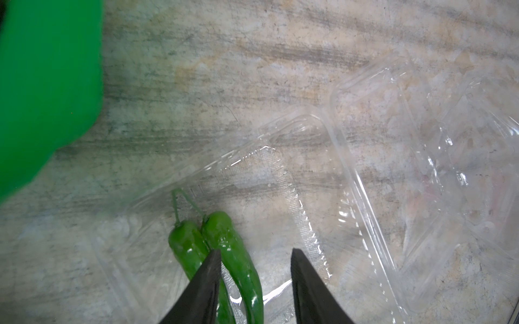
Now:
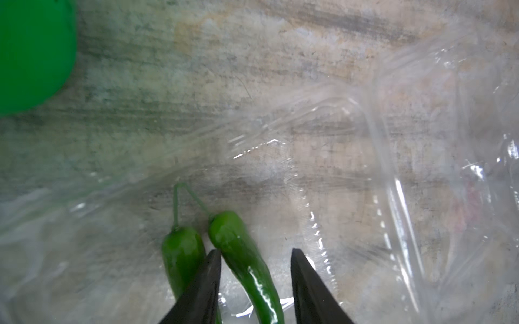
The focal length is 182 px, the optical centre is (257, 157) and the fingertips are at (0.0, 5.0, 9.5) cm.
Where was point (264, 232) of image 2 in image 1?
[254, 228]
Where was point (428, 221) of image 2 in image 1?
[394, 212]
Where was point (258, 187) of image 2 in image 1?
[247, 192]
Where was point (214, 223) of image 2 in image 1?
[209, 223]
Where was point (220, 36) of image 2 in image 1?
[211, 75]
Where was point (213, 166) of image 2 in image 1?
[210, 177]
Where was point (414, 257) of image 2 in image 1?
[382, 245]
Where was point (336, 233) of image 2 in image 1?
[315, 226]
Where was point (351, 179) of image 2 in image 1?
[324, 181]
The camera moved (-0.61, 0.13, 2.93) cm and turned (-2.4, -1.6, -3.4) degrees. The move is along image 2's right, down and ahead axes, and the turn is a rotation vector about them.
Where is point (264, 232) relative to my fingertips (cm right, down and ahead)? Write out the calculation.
Same point in image 1: (254, 228)
Lens distortion: small
Without the rotation = (254, 228) rotated by (2.4, 1.6, 3.4) degrees = (255, 219)
Disparity in y = 219 − 232 = -13 px
Pixels from centre = 219 − 157 = 62 px
Depth = (focal length × move down − pixels from centre × move ahead) / disparity = (182 × 0.13 − 62 × 2.93) / (-13) = (23.66 − 181.66) / (-13) = -158 / (-13) = 12.2 cm
Right of the camera ≈ 0.5 cm
Down from the camera ≈ 4.7 cm
From the fingertips = (right, down, depth) − fingertips = (0.5, 4.7, 12.2) − (0.0, 5.0, 9.5) = (0.5, -0.3, 2.7) cm
Between the fingers? no
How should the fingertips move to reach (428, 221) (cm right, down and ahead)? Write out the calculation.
Same point in image 1: (394, 212)
Lens distortion: small
Without the rotation = (394, 212) rotated by (2.4, 1.6, 3.4) degrees = (397, 213)
Disparity in x = 397 − 428 = -31 px
Pixels from centre = 397 − 257 = 140 px
Depth = (focal length × move right − pixels from centre × move ahead) / disparity = (182 × (-0.61) − 140 × 2.93) / (-31) = (-111.02 − 410.2) / (-31) = -521.22 / (-31) = 16.8 cm
Right of the camera ≈ 15.8 cm
Down from the camera ≈ 5.5 cm
From the fingertips = (right, down, depth) − fingertips = (15.8, 5.5, 16.8) − (0.0, 5.0, 9.5) = (15.8, 0.5, 7.3) cm
Between the fingers? no
